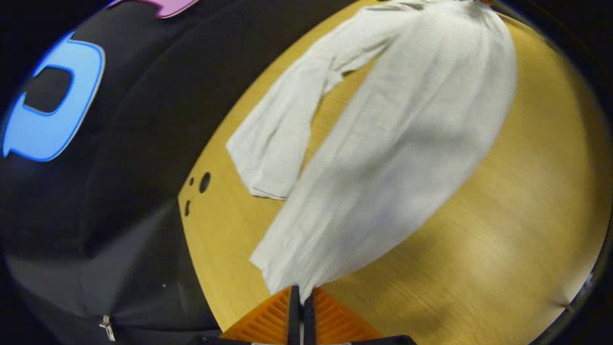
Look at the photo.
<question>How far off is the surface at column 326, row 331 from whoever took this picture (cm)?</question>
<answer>The camera is 7.2 cm from the surface at column 326, row 331.</answer>
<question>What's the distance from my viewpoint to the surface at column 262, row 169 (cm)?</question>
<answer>The camera is 32.3 cm from the surface at column 262, row 169.</answer>
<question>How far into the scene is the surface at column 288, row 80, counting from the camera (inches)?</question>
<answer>Depth: 14.9 in.</answer>
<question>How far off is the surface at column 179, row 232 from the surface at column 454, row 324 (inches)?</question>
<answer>That's roughly 27.8 in.</answer>
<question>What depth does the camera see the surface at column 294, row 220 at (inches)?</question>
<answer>The surface at column 294, row 220 sits about 9.3 in away.</answer>
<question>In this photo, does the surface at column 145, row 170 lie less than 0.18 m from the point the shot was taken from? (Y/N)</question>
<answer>N.</answer>
